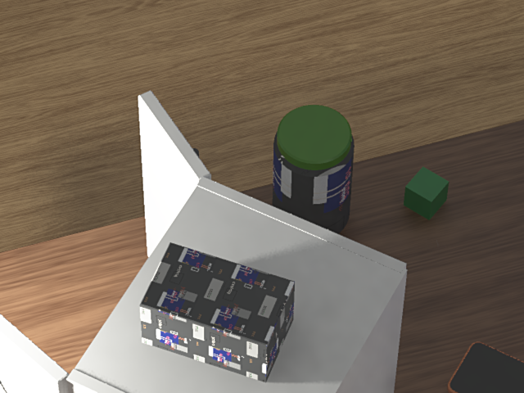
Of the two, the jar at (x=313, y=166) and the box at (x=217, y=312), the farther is the jar.
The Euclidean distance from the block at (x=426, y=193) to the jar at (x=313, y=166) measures 0.17 m.
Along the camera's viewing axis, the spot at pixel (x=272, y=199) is 2.44 m out.
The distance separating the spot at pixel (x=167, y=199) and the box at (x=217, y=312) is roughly 0.31 m.
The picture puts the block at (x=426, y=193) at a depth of 2.40 m.
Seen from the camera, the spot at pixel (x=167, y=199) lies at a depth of 2.23 m.
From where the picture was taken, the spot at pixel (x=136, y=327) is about 2.01 m away.
